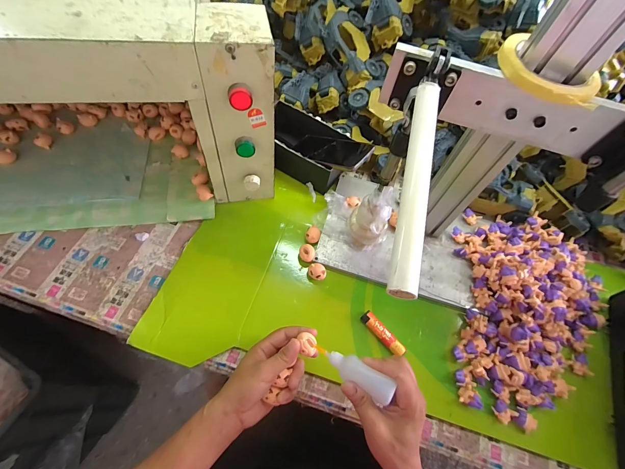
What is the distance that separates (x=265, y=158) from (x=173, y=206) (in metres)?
0.187

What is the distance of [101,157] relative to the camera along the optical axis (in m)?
0.541

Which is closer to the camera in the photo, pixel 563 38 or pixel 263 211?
pixel 563 38

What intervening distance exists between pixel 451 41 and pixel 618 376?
0.629 m

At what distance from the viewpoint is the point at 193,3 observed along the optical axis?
33.7 centimetres

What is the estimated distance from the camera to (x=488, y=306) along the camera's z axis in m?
0.475

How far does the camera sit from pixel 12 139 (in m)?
0.529

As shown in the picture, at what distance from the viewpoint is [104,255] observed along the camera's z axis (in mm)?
472

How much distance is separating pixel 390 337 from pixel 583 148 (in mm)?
329

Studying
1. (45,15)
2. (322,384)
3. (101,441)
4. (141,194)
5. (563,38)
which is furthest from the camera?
(101,441)

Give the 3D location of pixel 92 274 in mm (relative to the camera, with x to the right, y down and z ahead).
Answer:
(-337, 61, 455)

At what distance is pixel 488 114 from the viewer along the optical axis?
0.323 m

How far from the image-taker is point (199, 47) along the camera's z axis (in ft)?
1.012

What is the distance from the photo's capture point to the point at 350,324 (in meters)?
0.462

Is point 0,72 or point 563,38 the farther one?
point 0,72

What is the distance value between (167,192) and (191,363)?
28.7 cm

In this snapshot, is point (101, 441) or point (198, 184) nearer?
point (198, 184)

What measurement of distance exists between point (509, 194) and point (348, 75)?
38.4 centimetres

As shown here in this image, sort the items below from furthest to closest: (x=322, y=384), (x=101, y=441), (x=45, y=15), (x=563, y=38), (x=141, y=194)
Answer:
(x=101, y=441) → (x=141, y=194) → (x=322, y=384) → (x=45, y=15) → (x=563, y=38)

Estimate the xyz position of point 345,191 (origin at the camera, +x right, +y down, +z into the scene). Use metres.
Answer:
(0.065, -0.082, 0.575)

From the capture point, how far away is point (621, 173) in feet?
0.985

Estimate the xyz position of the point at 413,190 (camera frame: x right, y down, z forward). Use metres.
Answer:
(0.077, -0.034, 0.227)

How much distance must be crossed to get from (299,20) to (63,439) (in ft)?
3.598
